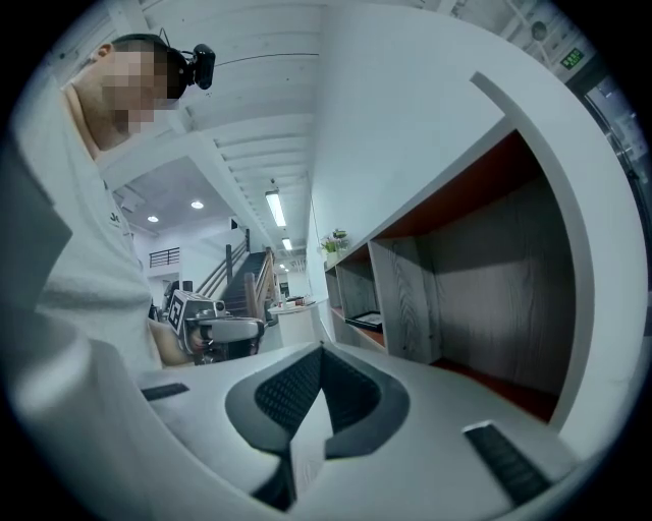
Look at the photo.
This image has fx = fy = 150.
depth of pixel [243, 142] - 134.0 cm
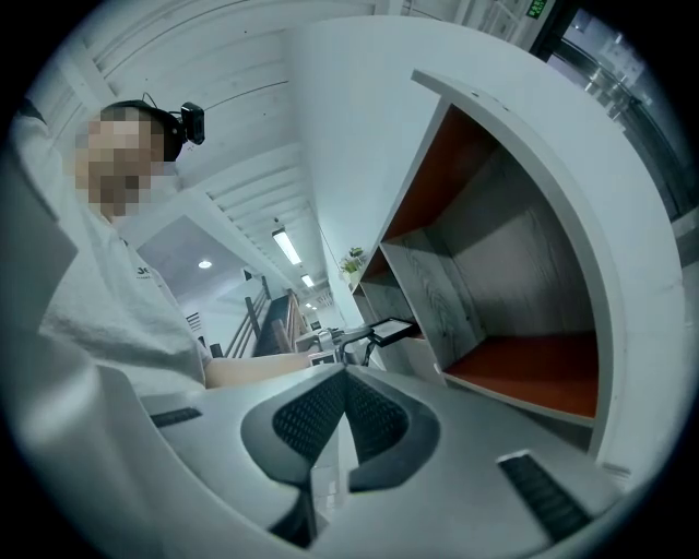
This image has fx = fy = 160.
depth of pixel [288, 272] - 390.5 cm
